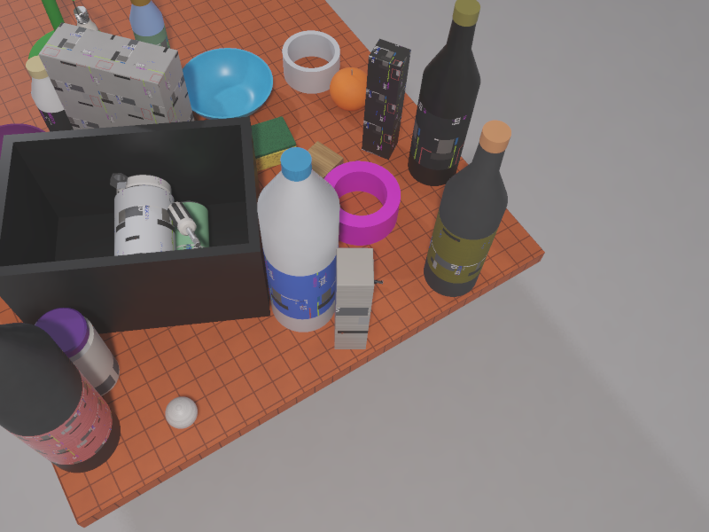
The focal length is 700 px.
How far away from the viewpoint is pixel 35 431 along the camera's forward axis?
2.222 feet

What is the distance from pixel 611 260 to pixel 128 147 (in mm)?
1307

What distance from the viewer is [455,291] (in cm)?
94.3

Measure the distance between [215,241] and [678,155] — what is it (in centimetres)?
149.8

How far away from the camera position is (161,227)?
874 millimetres

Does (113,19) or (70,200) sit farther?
(113,19)

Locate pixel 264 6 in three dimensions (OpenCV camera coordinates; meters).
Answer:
(-0.159, -0.458, 1.227)

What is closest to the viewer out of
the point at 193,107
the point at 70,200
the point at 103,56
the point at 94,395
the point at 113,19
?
the point at 94,395

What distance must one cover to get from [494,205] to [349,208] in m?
0.29

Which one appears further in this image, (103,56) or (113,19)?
(113,19)

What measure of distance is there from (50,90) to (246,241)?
1.088 ft

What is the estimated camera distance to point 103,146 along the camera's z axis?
876 millimetres

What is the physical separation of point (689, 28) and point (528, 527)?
166.4 cm

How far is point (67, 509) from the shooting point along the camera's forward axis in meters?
1.43

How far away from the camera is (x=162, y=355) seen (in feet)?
2.95

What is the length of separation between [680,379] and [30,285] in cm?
142.5

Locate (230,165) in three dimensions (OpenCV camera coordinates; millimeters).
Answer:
(-167, -136, 942)

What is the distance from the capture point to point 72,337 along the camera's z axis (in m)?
0.76

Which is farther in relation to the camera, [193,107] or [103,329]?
[193,107]

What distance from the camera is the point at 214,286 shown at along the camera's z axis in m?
0.84

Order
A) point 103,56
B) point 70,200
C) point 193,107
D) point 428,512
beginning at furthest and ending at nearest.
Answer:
point 428,512 → point 193,107 → point 70,200 → point 103,56

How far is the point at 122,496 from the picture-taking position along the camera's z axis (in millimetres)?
812

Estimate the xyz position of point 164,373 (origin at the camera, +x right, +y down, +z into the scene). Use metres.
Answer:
(-0.243, 0.137, 0.887)
